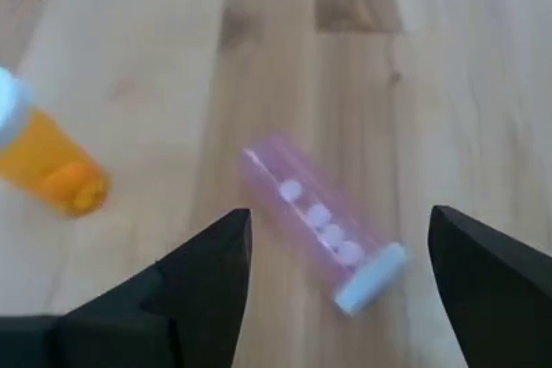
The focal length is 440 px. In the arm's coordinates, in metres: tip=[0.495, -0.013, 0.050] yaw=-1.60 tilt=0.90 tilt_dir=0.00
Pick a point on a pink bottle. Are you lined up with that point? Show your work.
Pink bottle: pixel (322, 220)
Spot straight below the gripper: (338, 277)
Error right in the image ≈ -0.005 m
Error up in the image ≈ 0.020 m
Image right, in the arm's axes = (cos(yaw), sin(yaw)) = (cos(-1.60), sin(-1.60)) = (-0.029, -1.000)
Image up, in the arm's axes = (-sin(yaw), cos(yaw)) = (1.000, -0.029)
Move = error right × image right + error up × image up = -0.005 × (-0.029, -1.000) + 0.020 × (1.000, -0.029) = (0.020, 0.004) m
Target = tip + move = (0.495, -0.013) + (0.020, 0.004) = (0.515, -0.009) m
Distance to move = √(0.020² + 0.004²) = 0.02040 m
Lined up (within 0.02 m)? 0.02040 ≥ 0.02, so no
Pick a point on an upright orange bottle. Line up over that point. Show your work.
Upright orange bottle: pixel (12, 141)
Spot straight below the gripper: (338, 277)
Error right in the image ≈ -0.088 m
Error up in the image ≈ 0.022 m
Image right, in the arm's axes = (cos(yaw), sin(yaw)) = (cos(-1.60), sin(-1.60)) = (-0.029, -1.000)
Image up, in the arm's axes = (-sin(yaw), cos(yaw)) = (1.000, -0.029)
Move = error right × image right + error up × image up = -0.088 × (-0.029, -1.000) + 0.022 × (1.000, -0.029) = (0.025, 0.087) m
Target = tip + move = (0.495, -0.013) + (0.025, 0.087) = (0.520, 0.074) m
Distance to move = √(0.025² + 0.087²) = 0.091 m
Lined up before moving (within 0.02 m)? 0.091 ≥ 0.02, so no
